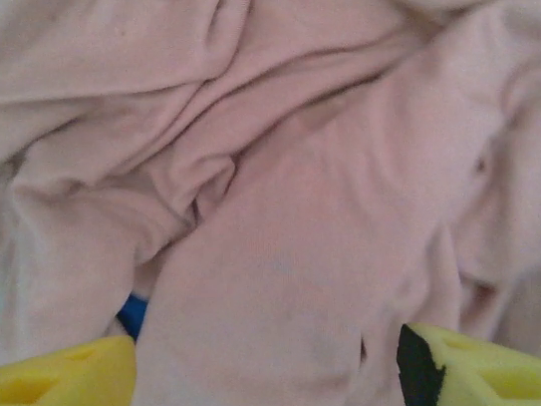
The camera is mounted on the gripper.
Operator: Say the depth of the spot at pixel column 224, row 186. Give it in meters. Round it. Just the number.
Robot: 0.15
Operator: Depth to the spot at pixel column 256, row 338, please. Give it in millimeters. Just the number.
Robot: 147
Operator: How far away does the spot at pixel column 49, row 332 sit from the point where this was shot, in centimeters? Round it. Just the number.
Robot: 13
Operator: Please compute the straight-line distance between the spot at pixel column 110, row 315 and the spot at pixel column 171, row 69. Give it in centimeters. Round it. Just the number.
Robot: 9
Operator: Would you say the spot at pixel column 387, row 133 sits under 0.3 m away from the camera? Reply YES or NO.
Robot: YES
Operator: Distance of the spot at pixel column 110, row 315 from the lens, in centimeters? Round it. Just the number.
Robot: 14
